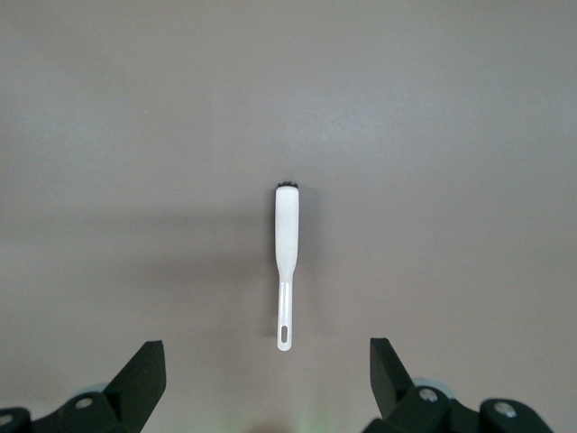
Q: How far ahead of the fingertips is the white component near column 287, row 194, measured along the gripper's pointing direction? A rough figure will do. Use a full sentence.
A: To be level with the white component near column 287, row 194, the gripper must still advance 43 centimetres.
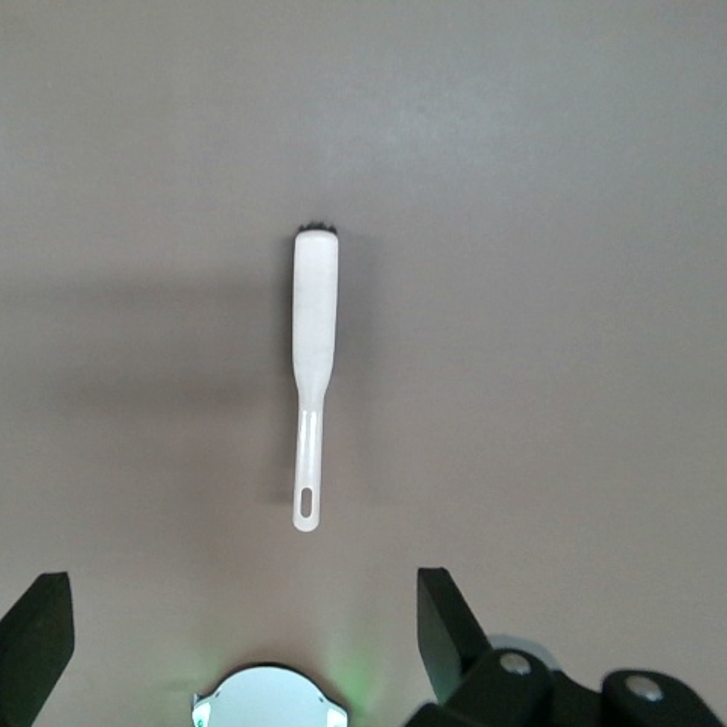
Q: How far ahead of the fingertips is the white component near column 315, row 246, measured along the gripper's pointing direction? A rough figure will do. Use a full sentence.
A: To be level with the white component near column 315, row 246, the gripper must still advance 37 centimetres.
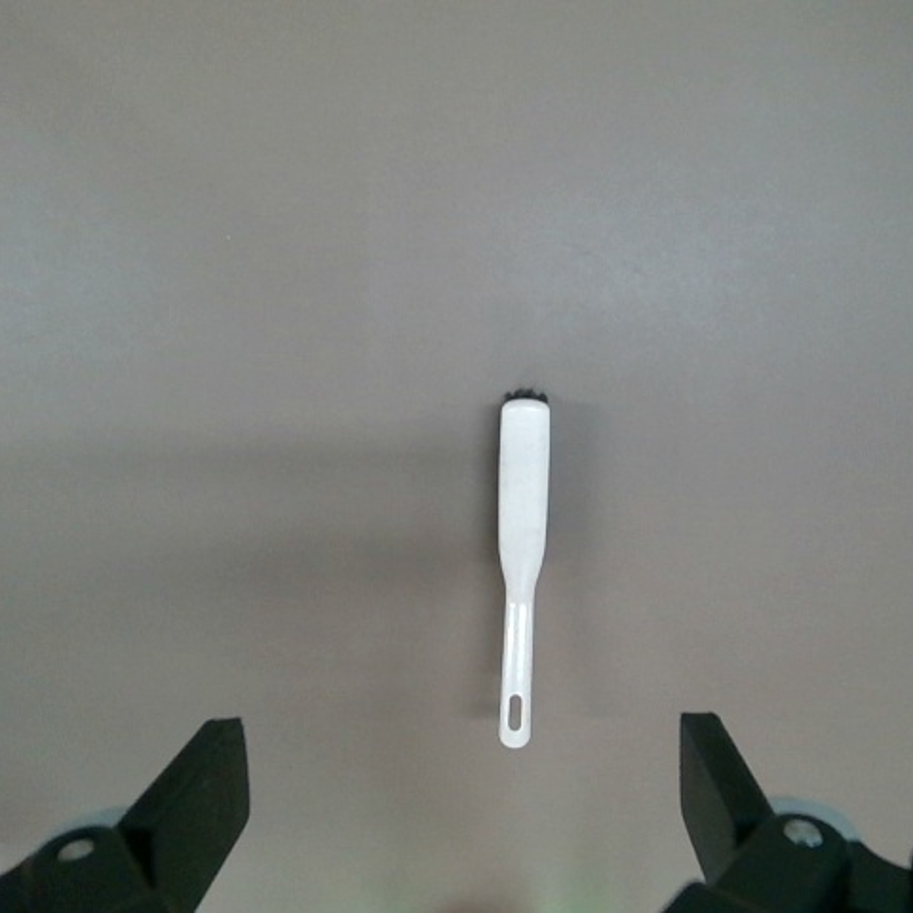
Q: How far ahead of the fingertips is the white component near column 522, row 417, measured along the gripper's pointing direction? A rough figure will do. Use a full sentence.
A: To be level with the white component near column 522, row 417, the gripper must still advance 42 centimetres.
